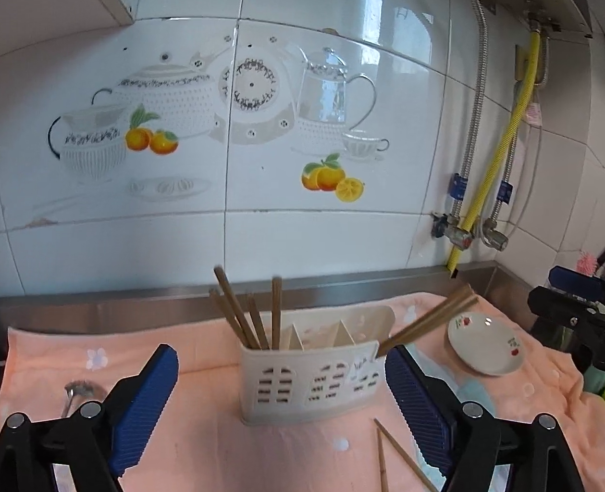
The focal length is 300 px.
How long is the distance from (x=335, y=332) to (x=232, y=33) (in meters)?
0.387

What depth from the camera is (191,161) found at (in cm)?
32.7

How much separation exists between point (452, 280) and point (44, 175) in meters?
0.723

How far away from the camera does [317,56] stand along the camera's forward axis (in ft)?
1.050

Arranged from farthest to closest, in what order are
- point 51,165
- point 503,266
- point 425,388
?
point 503,266
point 51,165
point 425,388

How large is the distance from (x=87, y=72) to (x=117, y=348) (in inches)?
14.70

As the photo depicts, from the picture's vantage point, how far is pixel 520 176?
556 millimetres

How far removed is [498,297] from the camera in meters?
0.621

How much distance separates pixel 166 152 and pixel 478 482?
14.70 inches

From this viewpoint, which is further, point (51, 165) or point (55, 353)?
point (55, 353)

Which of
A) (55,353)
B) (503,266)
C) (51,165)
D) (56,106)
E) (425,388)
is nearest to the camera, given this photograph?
(425,388)

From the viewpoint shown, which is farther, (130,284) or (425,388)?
(130,284)

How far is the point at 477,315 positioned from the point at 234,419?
0.530 meters

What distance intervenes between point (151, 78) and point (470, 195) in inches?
22.21

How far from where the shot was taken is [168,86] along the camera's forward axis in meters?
0.277

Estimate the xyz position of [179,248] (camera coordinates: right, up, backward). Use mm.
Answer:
(-163, -1, -369)

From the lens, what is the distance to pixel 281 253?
0.427 metres

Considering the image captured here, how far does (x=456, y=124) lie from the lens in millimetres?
434

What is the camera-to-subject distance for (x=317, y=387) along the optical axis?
312mm

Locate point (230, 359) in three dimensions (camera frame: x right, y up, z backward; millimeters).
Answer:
(-104, -166, -403)

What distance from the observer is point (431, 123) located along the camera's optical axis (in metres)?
0.418

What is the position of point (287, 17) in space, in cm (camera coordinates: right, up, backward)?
(-1.3, 28.2, -28.4)

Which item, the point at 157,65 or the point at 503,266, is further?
the point at 503,266
